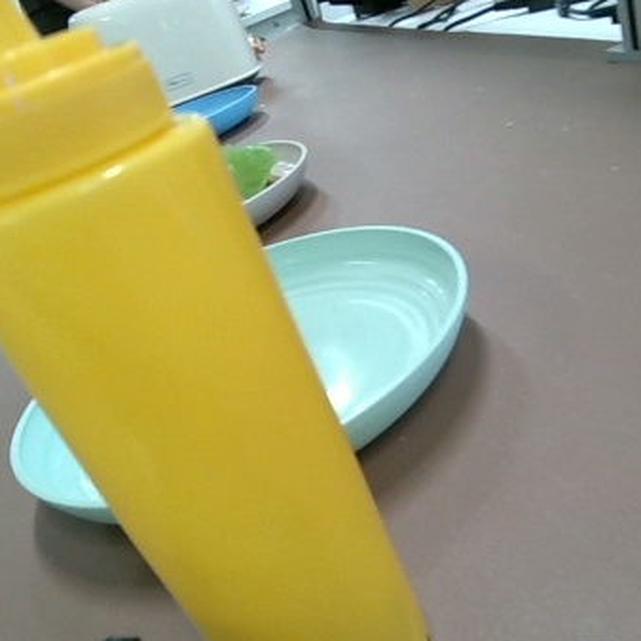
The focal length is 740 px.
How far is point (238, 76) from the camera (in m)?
1.078
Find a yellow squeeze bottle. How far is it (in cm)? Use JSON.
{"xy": [91, 228], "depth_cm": 10.2}
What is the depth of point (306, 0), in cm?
153.6
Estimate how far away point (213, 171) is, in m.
0.117
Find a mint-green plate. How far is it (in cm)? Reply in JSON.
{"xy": [378, 293], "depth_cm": 35.1}
